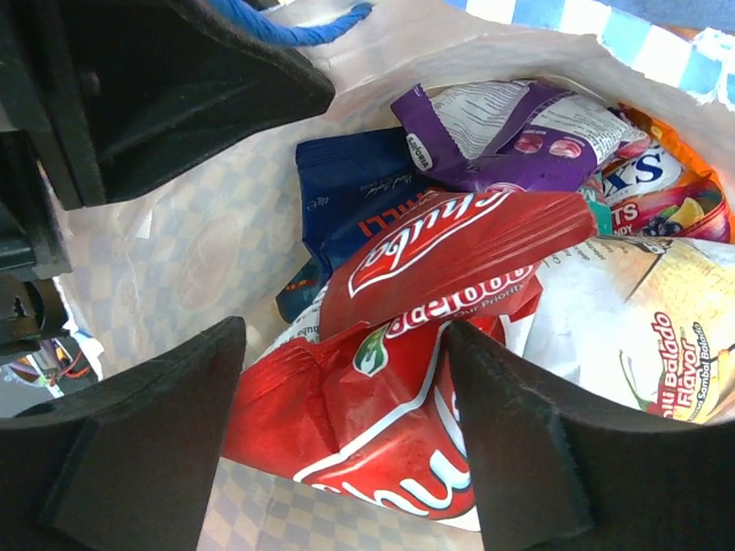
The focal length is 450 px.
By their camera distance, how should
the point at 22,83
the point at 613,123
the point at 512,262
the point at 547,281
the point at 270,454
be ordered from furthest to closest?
1. the point at 613,123
2. the point at 547,281
3. the point at 270,454
4. the point at 512,262
5. the point at 22,83

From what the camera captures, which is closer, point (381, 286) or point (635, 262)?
point (381, 286)

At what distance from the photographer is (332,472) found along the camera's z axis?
0.451ft

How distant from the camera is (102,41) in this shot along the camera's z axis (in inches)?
3.32

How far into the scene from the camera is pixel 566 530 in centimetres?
6.9

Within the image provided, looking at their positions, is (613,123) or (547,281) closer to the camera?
(547,281)

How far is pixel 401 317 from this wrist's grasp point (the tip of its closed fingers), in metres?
0.03

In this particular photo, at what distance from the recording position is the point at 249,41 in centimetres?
10.2

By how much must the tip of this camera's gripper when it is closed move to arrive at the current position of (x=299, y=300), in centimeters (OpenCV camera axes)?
(-4.2, 0.1, 18.4)

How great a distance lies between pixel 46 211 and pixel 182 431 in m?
0.06

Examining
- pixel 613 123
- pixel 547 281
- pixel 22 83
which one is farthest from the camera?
pixel 613 123

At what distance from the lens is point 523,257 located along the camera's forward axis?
0.12 m

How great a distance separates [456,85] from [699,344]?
19.3 centimetres

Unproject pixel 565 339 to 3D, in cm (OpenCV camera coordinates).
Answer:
(7.2, 2.4, 15.9)

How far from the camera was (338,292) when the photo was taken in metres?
0.16

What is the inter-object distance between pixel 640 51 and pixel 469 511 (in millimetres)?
137

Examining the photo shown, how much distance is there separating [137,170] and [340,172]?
0.484 feet

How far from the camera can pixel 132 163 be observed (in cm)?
11.8

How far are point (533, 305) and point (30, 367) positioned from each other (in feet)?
1.64

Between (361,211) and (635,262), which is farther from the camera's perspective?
(361,211)

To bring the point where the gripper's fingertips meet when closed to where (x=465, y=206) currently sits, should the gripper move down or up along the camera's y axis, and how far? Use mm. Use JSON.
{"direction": "up", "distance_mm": 40}

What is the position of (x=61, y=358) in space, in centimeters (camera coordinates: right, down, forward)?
(-30.2, 8.6, 44.1)

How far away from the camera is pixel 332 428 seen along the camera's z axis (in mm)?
135

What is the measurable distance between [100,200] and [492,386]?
10.7cm

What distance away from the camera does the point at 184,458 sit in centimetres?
10.0

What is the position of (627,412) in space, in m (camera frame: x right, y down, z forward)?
(0.044, 0.024, 0.075)

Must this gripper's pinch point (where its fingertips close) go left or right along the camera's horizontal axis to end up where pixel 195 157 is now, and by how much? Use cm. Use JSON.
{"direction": "left", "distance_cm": 4.3}
